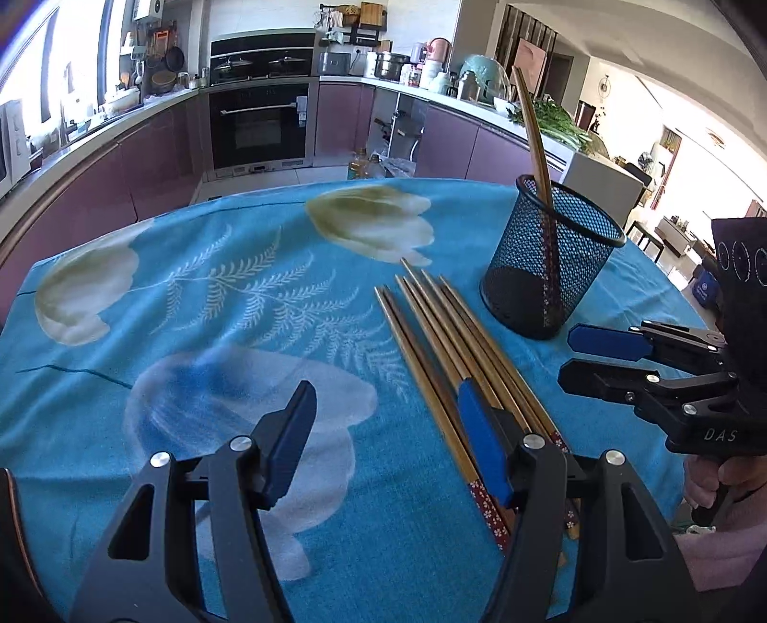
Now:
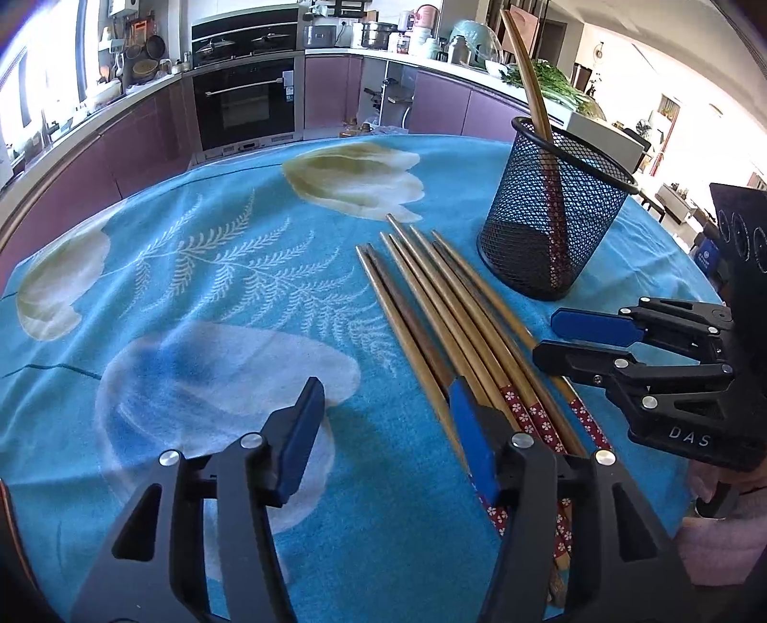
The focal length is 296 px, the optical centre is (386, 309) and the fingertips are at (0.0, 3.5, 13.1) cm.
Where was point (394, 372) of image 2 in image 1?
[406, 398]
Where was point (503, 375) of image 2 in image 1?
[496, 402]
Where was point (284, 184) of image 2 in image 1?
[308, 223]
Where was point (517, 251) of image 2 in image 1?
[516, 294]
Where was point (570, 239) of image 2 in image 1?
[559, 287]
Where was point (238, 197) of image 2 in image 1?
[265, 231]
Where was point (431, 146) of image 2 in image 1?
[441, 191]
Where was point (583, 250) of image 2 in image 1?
[570, 296]
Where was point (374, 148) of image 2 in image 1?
[390, 191]
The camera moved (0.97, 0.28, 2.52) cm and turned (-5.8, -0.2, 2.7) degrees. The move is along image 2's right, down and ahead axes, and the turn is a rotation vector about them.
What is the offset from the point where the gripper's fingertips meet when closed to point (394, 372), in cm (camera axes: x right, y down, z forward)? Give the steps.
In image 1: (406, 398)
Lens distortion: small
Without the rotation = (406, 398) rotated by (5.8, 0.2, -2.7) degrees = (410, 365)
Disparity in x = 410 - 394 = 16 px
Pixels from centre = 410 - 386 = 24 px
Depth = (focal length * move right - pixels from centre * move ahead) / disparity = (296 * 0.97 - 24 * 2.52) / 16 = (287.12 - 60.48) / 16 = 226.64 / 16 = 14.2 cm
Right of the camera = (x - centre x) * depth / focal length = (394 - 386) * 14.2 / 296 = 0.4 cm
Down from the camera = (y - centre y) * depth / focal length = (372 - 309) * 14.2 / 296 = 3.0 cm
From the fingertips = (right, down, depth) - fingertips = (0.4, 3.0, 14.2) - (0.0, 3.5, 13.1) = (0.4, -0.5, 1.1) cm
Would closing now pinch that exact spot? maybe
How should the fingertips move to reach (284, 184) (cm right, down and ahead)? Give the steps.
In image 1: (308, 223)
Lens distortion: too large to triangulate
Depth ≈ 21.0 cm
Right of the camera ≈ -8.0 cm
Down from the camera ≈ -9.9 cm
From the fingertips = (right, down, depth) - fingertips = (-8.0, -9.9, 21.0) - (0.0, 3.5, 13.1) = (-8.0, -13.4, 7.9) cm
Would closing now pinch that exact spot? no
